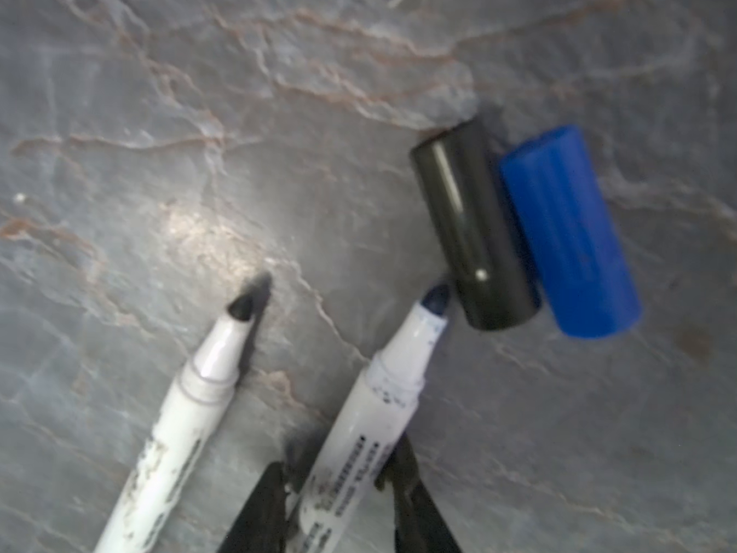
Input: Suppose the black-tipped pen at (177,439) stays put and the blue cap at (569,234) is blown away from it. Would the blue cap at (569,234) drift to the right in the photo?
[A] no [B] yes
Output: B
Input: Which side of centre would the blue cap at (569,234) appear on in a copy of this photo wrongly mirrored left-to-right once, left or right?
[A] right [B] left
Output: B
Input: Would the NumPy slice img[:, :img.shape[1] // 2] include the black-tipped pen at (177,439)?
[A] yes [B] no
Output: A
